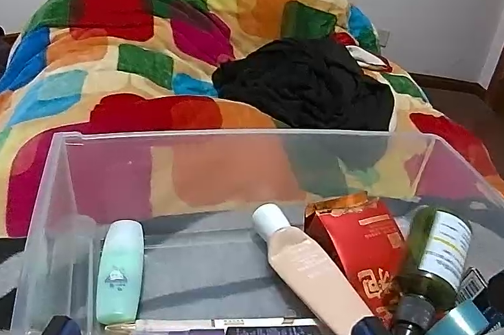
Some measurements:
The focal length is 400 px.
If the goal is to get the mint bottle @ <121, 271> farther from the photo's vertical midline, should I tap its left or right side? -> right
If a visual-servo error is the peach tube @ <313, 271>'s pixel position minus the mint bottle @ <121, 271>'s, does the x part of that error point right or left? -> right
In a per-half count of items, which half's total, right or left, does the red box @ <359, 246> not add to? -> left
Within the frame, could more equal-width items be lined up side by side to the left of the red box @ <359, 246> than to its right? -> yes
